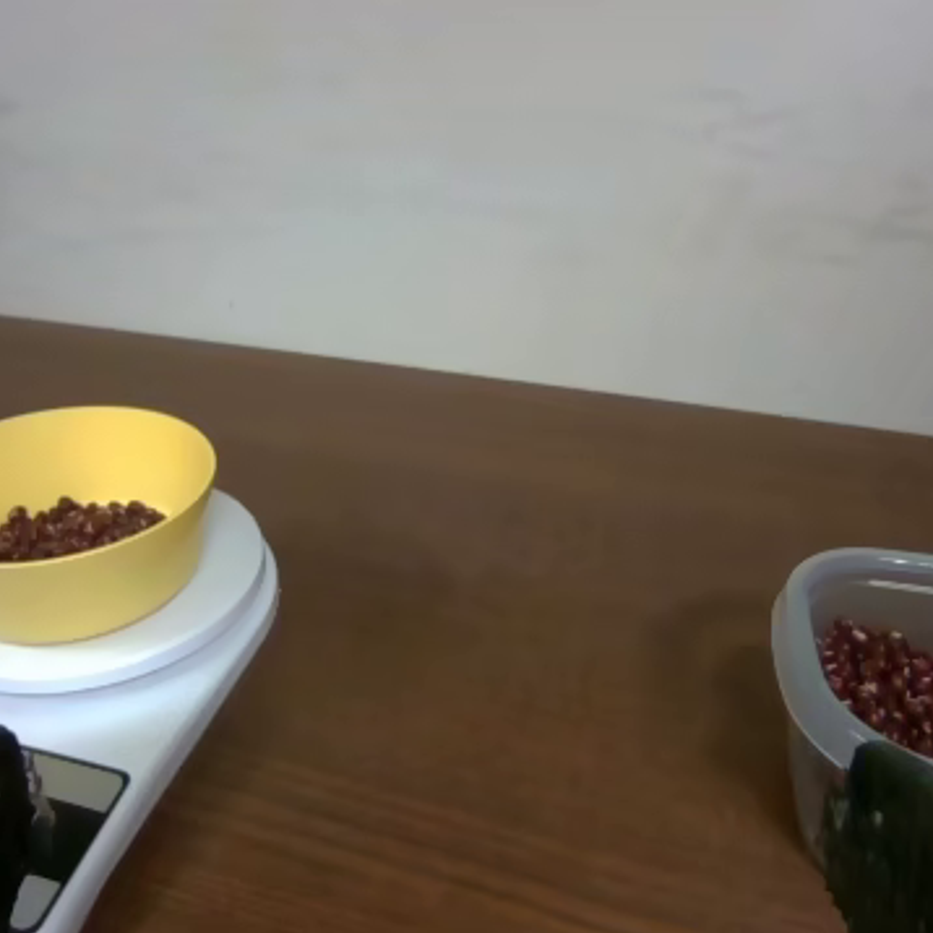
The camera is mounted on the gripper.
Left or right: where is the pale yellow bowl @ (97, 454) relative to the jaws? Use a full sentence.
Relative to the gripper, the pale yellow bowl @ (97, 454) is on the left.
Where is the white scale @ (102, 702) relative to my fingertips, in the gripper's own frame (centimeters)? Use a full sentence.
Measured from the fingertips in the gripper's own frame, the white scale @ (102, 702) lies 12 centimetres to the left, 13 centimetres down and 17 centimetres forward.
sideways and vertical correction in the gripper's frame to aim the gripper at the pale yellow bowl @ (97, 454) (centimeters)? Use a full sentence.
The alignment correction needed for the pale yellow bowl @ (97, 454) in gripper coordinates is 16 centimetres to the left and 8 centimetres down.
